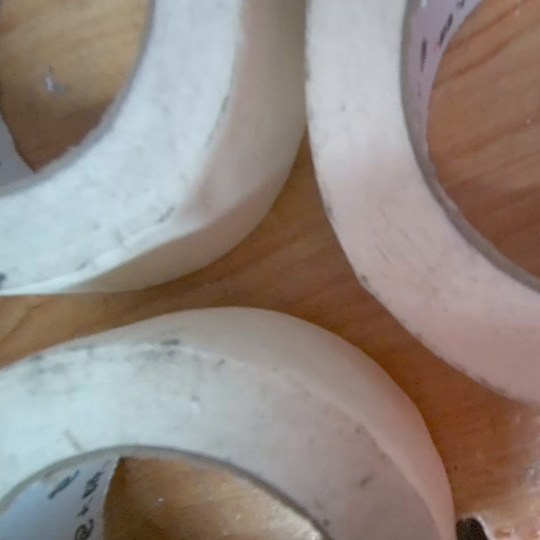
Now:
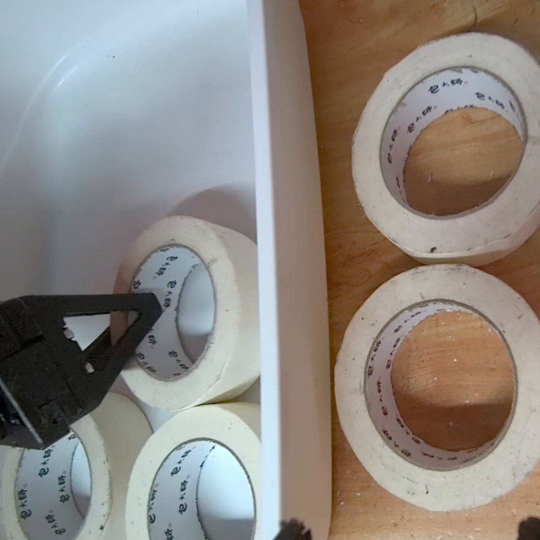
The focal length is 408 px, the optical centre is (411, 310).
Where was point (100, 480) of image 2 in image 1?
out of view
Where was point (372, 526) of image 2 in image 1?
out of view
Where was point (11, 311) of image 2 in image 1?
out of view
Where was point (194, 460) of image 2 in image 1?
out of view
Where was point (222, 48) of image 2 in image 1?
out of view
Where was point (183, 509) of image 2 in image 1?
out of view
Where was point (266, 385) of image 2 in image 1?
out of view
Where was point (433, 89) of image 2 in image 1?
out of view
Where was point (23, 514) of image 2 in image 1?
out of view
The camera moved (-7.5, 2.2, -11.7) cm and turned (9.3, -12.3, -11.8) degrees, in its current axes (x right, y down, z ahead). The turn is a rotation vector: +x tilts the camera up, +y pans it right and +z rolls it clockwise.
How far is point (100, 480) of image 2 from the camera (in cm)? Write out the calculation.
In image 1: out of view, so can't triangulate
Depth by eye ≈ 26.7 cm
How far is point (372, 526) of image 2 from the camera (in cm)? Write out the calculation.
In image 1: out of view, so can't triangulate
Depth by eye ≈ 25.0 cm
